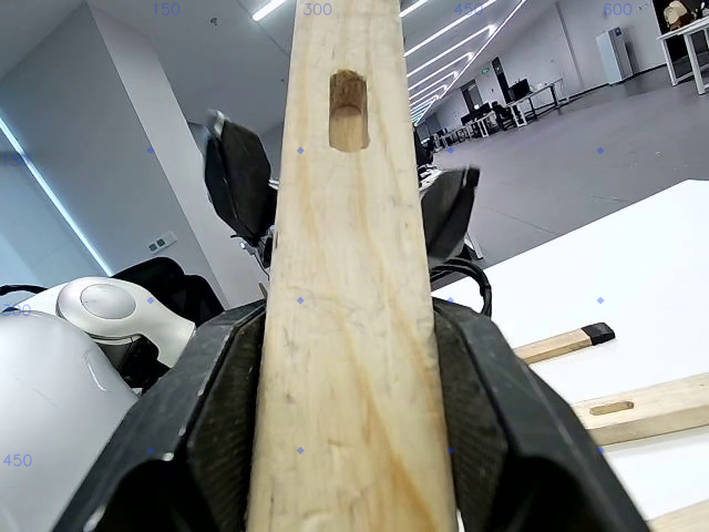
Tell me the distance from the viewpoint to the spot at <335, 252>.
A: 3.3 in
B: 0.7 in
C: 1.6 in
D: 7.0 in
A
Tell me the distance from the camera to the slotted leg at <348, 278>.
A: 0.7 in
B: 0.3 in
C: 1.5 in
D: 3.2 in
D
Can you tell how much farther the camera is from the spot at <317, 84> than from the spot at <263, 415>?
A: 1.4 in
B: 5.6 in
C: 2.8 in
A
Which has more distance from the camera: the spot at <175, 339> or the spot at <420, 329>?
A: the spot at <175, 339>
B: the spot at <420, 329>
A
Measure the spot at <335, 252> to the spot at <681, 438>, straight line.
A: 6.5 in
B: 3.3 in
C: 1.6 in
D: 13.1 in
D
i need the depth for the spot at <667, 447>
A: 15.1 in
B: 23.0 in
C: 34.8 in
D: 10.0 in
D
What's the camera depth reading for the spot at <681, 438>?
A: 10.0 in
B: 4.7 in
A
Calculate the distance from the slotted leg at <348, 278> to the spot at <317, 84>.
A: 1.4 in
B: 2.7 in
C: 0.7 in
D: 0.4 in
B
